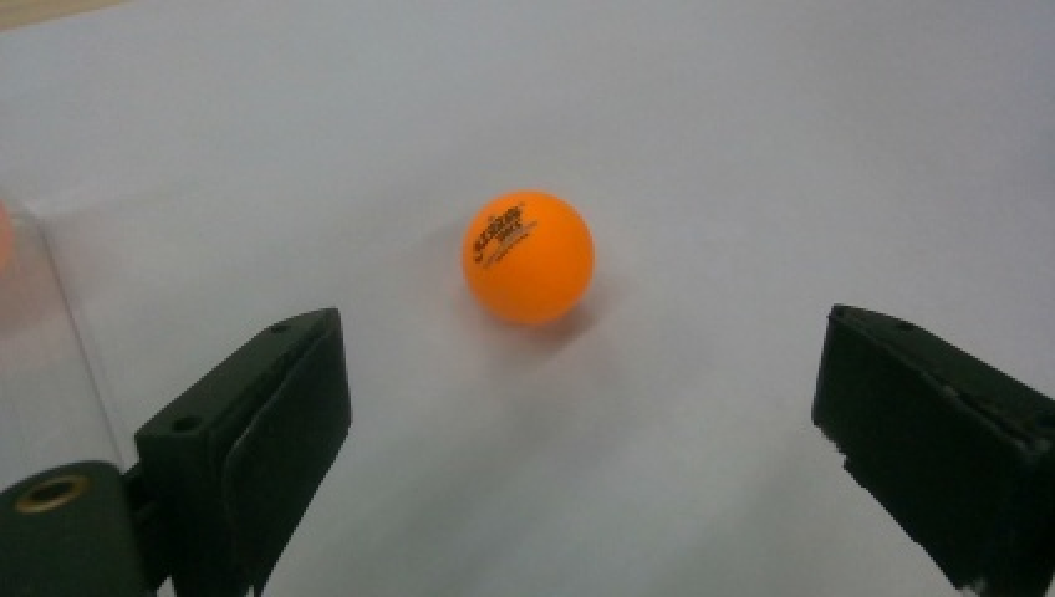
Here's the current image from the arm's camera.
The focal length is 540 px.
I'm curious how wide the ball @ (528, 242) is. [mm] roughly 37 mm
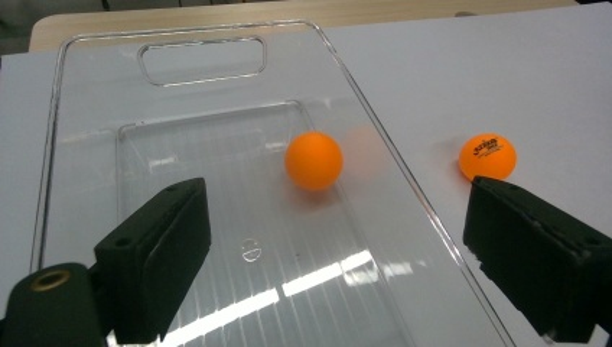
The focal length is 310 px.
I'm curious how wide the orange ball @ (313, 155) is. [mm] roughly 39 mm
